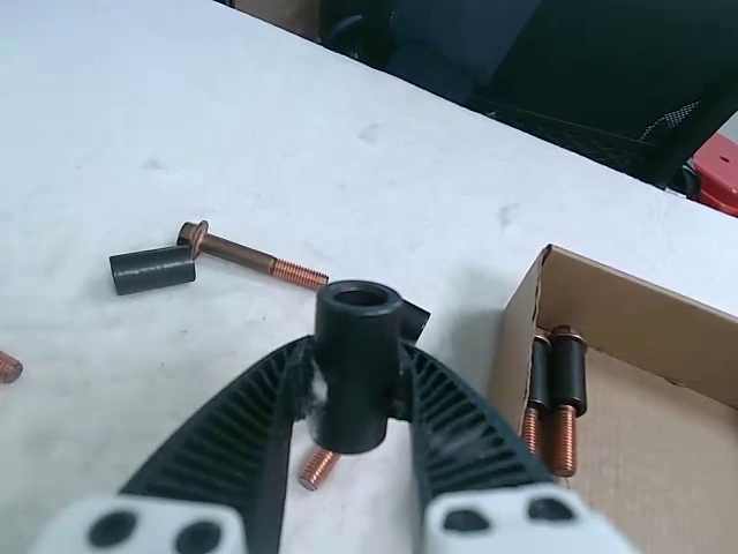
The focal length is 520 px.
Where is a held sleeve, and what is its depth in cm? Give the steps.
Position in the image: (360, 335)
Edge pixels: (318, 365), (399, 370)
Span in pixels = √((399 − 318)² + (370 − 365)²) = 81 px
Real span ≈ 2.0 cm
Distance = focal length × real span / span in pixels = 520 × 2.0 / 81 = 12.8 cm
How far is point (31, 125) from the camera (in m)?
0.30
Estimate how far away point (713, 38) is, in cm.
53.7
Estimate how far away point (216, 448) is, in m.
0.09
